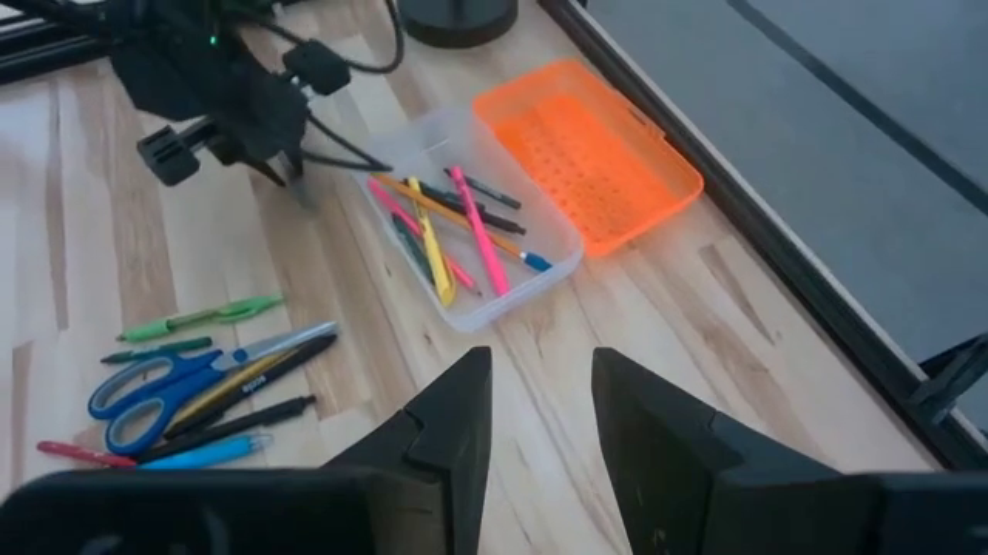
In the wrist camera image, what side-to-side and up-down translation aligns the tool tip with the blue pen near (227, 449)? 20.9 centimeters left; 19.0 centimeters down
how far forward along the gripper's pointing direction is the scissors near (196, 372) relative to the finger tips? ~25.1 centimeters
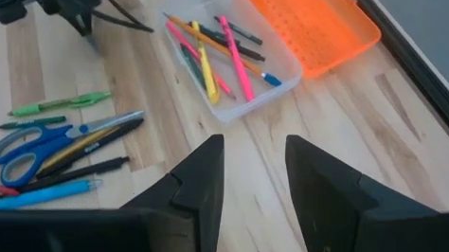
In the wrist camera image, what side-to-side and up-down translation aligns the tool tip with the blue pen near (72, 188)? 19.3 centimeters left; 17.6 centimeters down
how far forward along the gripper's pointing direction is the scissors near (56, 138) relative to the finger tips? ~25.0 centimeters
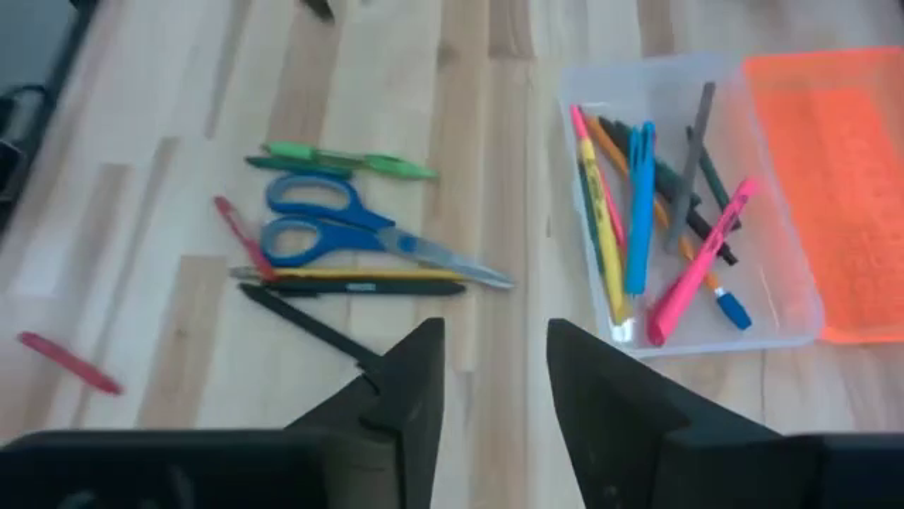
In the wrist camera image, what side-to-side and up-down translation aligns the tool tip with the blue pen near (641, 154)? 12.6 centimeters right; 0.9 centimeters up
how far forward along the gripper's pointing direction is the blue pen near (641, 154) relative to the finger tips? ~24.2 centimeters
